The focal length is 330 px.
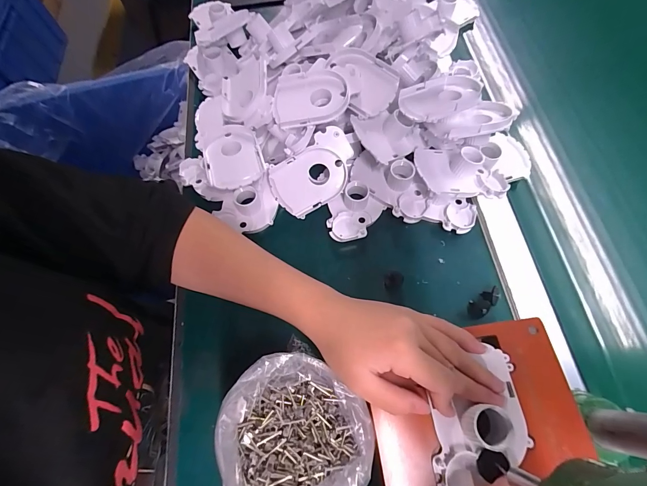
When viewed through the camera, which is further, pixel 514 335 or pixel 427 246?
pixel 427 246

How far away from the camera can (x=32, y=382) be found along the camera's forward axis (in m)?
0.18

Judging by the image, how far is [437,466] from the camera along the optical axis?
0.23 metres

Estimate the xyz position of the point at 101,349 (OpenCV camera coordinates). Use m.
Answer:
(-0.143, 0.069, 0.213)

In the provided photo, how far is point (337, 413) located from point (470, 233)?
0.24 m

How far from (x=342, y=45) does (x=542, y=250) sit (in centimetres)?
33.8

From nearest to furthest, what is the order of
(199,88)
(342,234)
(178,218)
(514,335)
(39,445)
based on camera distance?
(39,445)
(514,335)
(178,218)
(342,234)
(199,88)

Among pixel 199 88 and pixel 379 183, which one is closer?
pixel 379 183

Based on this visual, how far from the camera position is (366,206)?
38.2 cm

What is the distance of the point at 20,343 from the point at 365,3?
488 millimetres

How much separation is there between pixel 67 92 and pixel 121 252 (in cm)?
59.4

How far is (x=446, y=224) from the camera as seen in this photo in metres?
0.37

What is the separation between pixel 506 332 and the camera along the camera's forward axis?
270mm

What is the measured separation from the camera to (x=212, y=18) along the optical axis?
484 mm

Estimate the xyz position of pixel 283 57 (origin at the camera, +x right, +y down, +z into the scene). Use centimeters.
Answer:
(-5.0, -23.4, 41.3)

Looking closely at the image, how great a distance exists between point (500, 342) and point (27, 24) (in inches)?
72.34

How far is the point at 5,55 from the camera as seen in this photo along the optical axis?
1.11m

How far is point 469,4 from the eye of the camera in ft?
1.63

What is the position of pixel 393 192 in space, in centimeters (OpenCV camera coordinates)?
(8.0, -5.8, 38.0)

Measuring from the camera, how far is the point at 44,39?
4.258ft

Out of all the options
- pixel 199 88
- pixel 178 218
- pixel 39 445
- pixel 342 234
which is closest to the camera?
pixel 39 445

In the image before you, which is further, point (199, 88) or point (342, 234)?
point (199, 88)

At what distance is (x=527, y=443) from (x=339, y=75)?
14.72 inches
